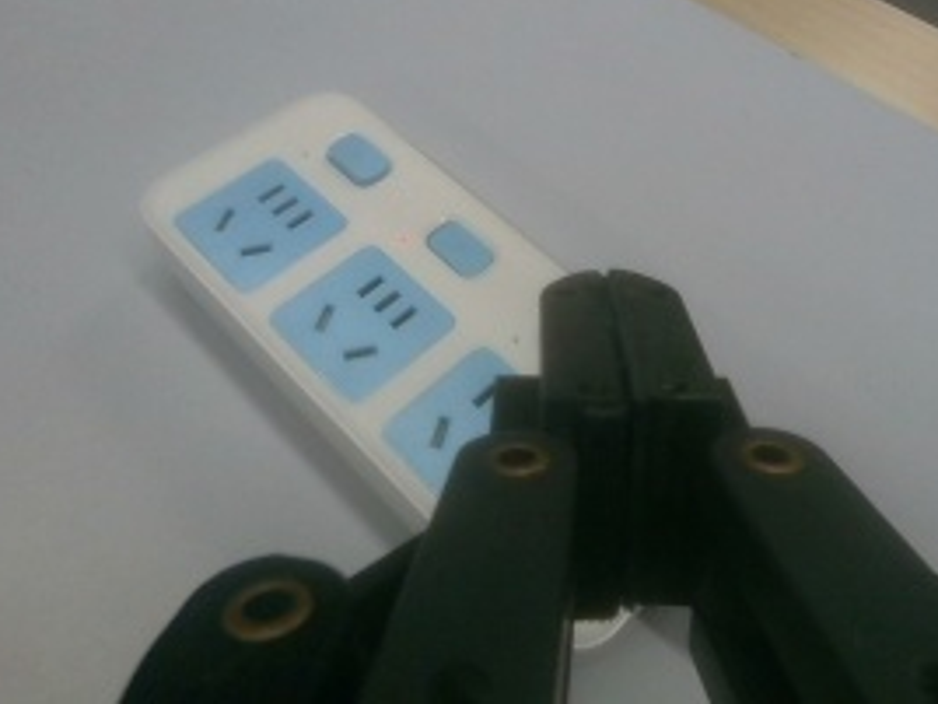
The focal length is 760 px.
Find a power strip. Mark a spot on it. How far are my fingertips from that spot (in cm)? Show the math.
Where the fingertips would meet: at (594, 327), depth ≈ 11.2 cm
Power strip: at (369, 278), depth ≈ 19.6 cm
Forward = object depth − fingertip depth = 19.6 − 11.2 = 8.4 cm
Right of the fingertips ≈ -5.1 cm
Down from the fingertips ≈ -0.8 cm
Distance = √(forward² + right² + down²) = √(8.4² + (-5.1)² + (-0.8)²) = 9.9 cm
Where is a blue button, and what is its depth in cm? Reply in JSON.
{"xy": [456, 243], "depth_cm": 20.5}
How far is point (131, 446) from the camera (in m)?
0.197
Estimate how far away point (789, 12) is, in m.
0.361
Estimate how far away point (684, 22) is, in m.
0.314
